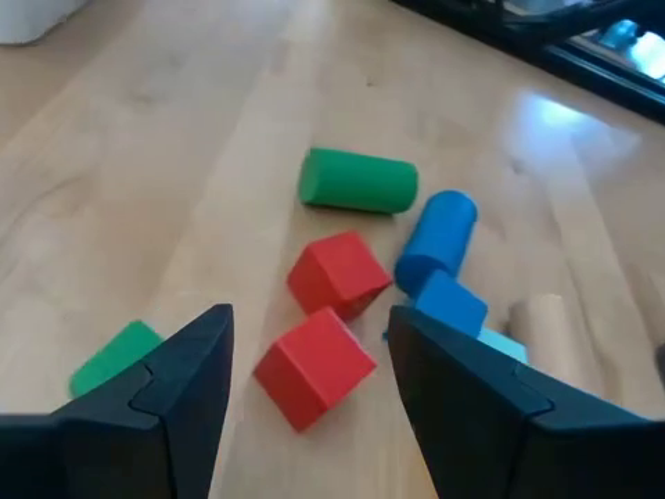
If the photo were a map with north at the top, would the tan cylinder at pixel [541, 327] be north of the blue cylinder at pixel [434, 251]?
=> no
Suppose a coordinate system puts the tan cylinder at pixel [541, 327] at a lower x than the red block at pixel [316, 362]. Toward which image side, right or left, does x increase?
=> left
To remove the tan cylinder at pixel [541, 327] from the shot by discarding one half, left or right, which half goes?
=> right
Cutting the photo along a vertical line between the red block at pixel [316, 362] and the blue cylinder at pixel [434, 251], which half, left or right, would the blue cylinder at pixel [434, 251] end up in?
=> right
